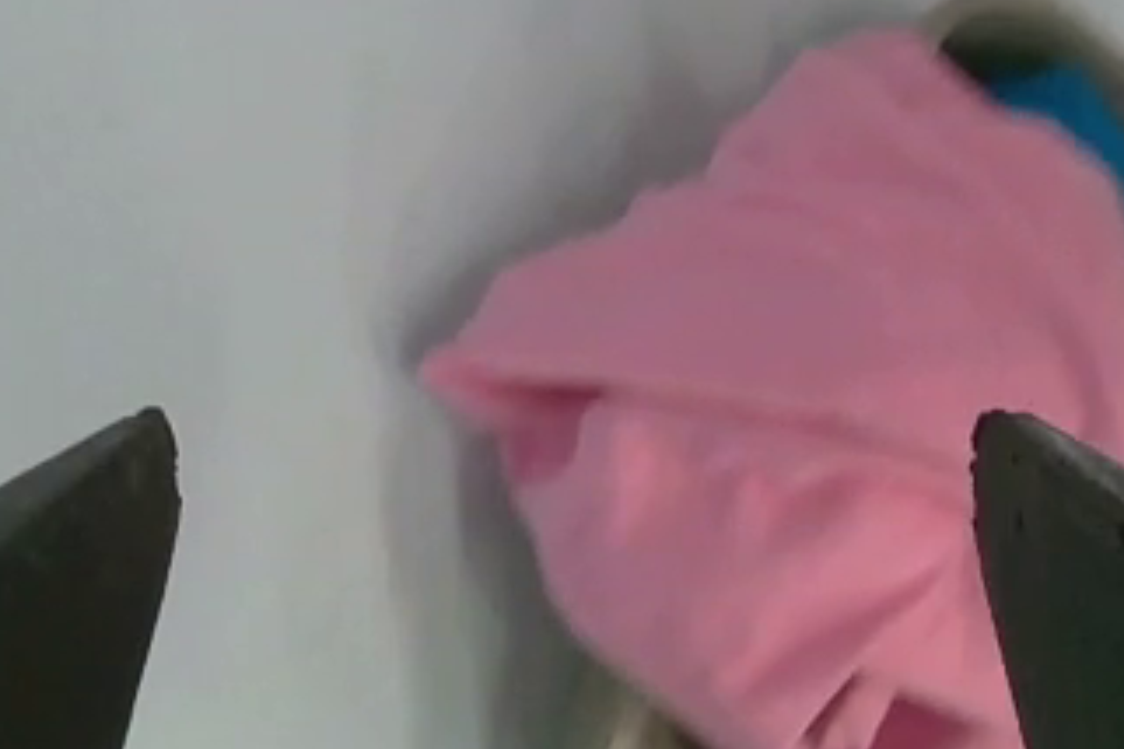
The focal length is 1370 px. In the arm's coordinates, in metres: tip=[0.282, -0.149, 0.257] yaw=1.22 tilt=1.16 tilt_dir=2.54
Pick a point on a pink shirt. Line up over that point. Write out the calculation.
Pink shirt: at (856, 418)
Going straight down, the gripper lands at: (112, 525)
Gap right in the image ≈ 0.160 m
Gap up in the image ≈ 0.025 m
Image right, in the arm's axes = (cos(yaw), sin(yaw)) = (cos(1.22), sin(1.22)) = (0.344, 0.939)
Image up, in the arm's axes = (-sin(yaw), cos(yaw)) = (-0.939, 0.344)
Move = gap right × image right + gap up × image up = 0.160 × (0.344, 0.939) + 0.025 × (-0.939, 0.344) = (0.032, 0.159) m
New position = tip + move = (0.282, -0.149) + (0.032, 0.159) = (0.314, 0.010) m
Distance to move = √(0.032² + 0.159²) = 0.162 m
Lined up before moving (within 0.02 m)? 0.162 ≥ 0.02, so no
